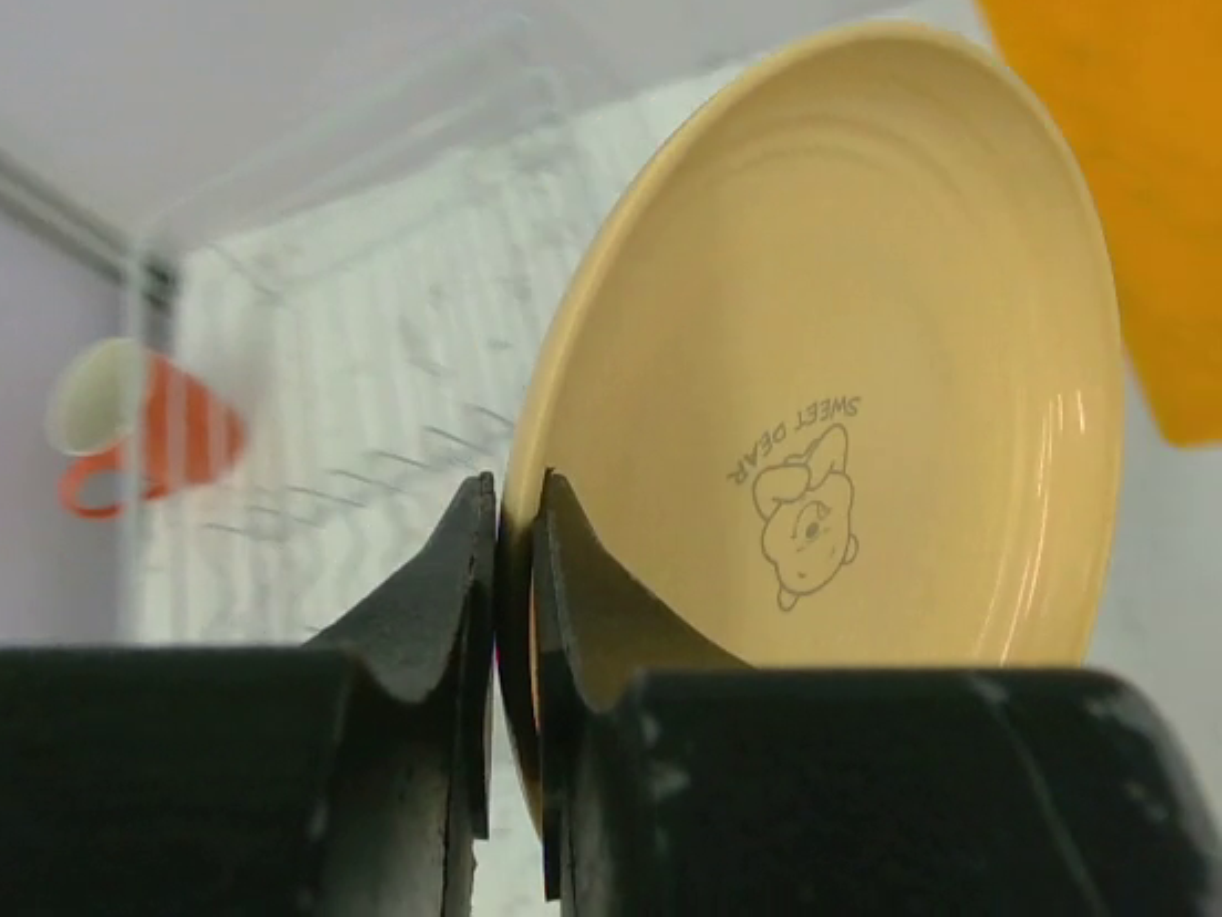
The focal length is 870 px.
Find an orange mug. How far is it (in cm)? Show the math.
Position in the image: (191, 430)
Endpoints: (108, 339), (164, 495)
Size in pixels = √((164 - 108)² + (495 - 339)²) = 166 px
Real size ≈ 11.7 cm
Distance from the camera = focal length × real size / size in pixels = 870 × 11.7 / 166 = 61.3 cm
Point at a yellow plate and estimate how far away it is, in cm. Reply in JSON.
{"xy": [826, 395], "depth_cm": 19.5}
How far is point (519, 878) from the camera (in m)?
0.113
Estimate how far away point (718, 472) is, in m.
0.180
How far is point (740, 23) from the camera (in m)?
0.557
